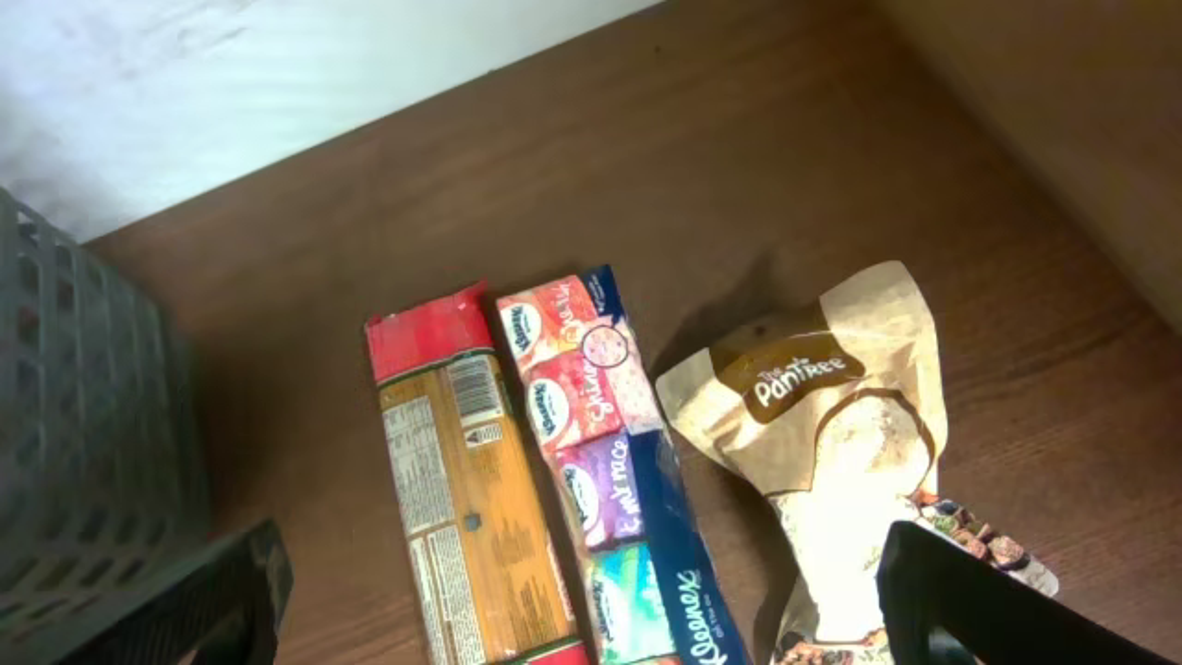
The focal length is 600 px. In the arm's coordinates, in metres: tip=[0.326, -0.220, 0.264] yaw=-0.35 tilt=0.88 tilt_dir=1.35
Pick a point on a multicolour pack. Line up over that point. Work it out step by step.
Multicolour pack: pixel (662, 619)
Spot straight below the gripper: (653, 590)
Offset right in the picture ≈ 0.004 m
Offset up in the picture ≈ -0.013 m
Picture right, in the arm's axes = (cos(yaw), sin(yaw)) = (cos(-0.35), sin(-0.35)) = (0.939, -0.343)
Picture up, in the arm's axes = (-sin(yaw), cos(yaw)) = (0.343, 0.939)
Move = offset right × picture right + offset up × picture up = 0.004 × (0.939, -0.343) + (-0.013) × (0.343, 0.939) = (-0.001, -0.014) m
Goal = tip + move = (0.326, -0.220) + (-0.001, -0.014) = (0.325, -0.234) m
Distance to move = √((-0.001)² + (-0.014)²) = 0.014 m
Lined up before moving (within 0.02 m)? 0.014 < 0.02, so yes
